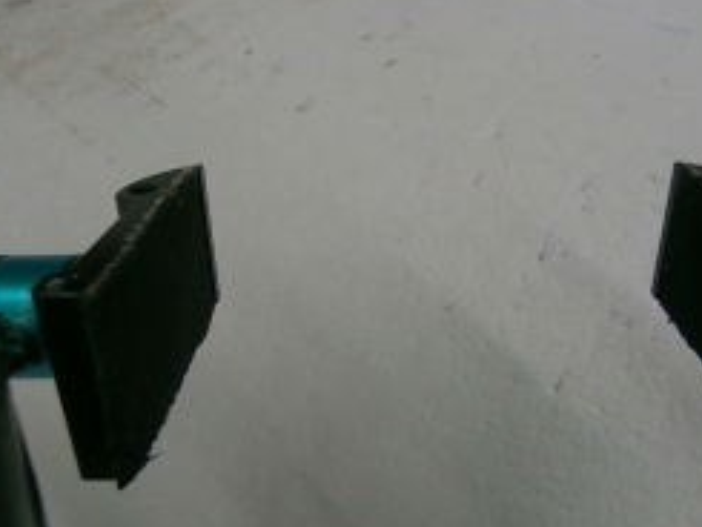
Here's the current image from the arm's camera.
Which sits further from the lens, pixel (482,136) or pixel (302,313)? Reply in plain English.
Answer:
In this photo, of pixel (302,313) and pixel (482,136), the more distant one is pixel (482,136).
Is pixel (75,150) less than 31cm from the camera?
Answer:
Yep
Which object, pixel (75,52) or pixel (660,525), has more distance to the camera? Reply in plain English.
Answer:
Comparing how far pixel (75,52) and pixel (660,525) are from the camera, the farther is pixel (75,52).
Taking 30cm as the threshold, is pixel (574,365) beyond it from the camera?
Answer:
Nope
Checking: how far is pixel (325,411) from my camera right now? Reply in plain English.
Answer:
Looking through the camera, pixel (325,411) is about 12.9cm away.
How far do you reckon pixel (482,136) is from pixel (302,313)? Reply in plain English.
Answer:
Measured point to point, pixel (482,136) and pixel (302,313) are 7.3cm apart.
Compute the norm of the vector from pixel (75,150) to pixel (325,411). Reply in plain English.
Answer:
The straight-line distance between pixel (75,150) and pixel (325,411) is 10.0cm.
